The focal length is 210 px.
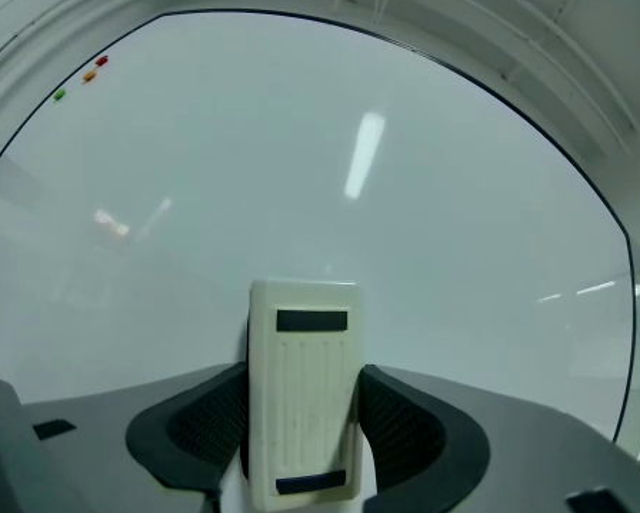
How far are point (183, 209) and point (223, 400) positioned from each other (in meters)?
0.13

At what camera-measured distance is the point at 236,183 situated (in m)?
0.14

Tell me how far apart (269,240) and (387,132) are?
0.14 m

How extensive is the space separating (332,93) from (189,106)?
143 millimetres

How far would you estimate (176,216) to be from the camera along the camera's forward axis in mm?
133

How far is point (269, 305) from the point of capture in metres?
0.09

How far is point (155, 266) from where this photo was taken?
0.397ft

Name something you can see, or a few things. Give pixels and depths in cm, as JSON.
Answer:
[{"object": "cream eraser", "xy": [303, 385], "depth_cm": 7.9}]

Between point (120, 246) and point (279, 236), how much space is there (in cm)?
11.8

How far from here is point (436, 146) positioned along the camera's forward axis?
177mm

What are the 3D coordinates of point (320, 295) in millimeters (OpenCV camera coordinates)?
(0, 17, 96)

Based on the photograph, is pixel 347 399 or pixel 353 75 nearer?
pixel 347 399

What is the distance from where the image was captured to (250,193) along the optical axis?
0.468ft

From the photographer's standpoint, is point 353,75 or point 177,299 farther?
point 353,75

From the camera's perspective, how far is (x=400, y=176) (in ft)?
0.54

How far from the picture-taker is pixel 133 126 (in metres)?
0.16

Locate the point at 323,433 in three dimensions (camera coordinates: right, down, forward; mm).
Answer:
(2, 78, 80)

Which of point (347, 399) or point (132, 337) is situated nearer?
point (347, 399)
